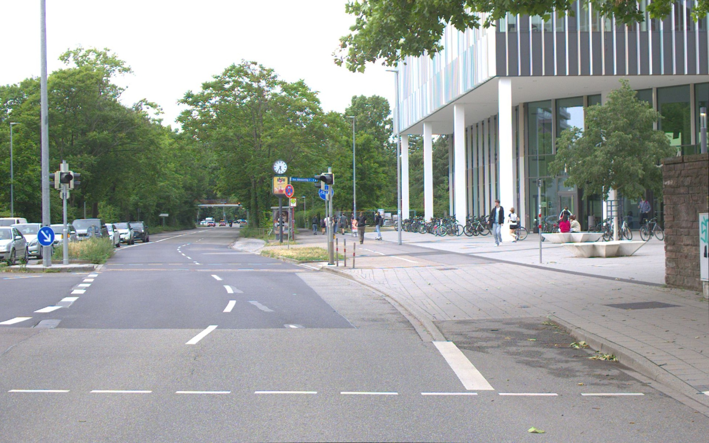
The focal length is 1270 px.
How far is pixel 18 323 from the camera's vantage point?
18.3m

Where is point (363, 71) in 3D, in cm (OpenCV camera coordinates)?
(17, -219, 1913)

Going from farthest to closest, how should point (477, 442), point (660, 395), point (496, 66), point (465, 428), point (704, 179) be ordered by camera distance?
point (496, 66) → point (704, 179) → point (660, 395) → point (465, 428) → point (477, 442)

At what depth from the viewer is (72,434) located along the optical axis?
8883mm

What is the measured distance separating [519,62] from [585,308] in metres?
43.5

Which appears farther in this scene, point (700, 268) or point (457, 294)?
point (457, 294)

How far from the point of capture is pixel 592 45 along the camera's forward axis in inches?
2462

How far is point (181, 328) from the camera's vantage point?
17709 mm

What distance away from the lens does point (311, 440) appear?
865 cm

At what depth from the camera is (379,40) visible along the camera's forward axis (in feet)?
59.3

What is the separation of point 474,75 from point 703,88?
486 inches

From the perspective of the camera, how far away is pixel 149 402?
10.4m

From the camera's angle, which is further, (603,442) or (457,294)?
(457,294)

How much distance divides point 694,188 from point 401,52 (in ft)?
21.7

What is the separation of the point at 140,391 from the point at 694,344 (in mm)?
6465

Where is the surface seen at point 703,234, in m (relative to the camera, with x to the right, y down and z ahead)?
(6.02, 0.30, 21.67)

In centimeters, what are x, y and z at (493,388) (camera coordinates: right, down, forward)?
(128, 155, 1150)

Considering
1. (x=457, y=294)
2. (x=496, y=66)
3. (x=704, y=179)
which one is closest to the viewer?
(x=704, y=179)

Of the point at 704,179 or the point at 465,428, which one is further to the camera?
the point at 704,179

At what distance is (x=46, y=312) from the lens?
2075 centimetres

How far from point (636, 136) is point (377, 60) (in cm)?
2876

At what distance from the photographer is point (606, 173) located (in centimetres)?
4690

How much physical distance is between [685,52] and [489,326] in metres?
48.4
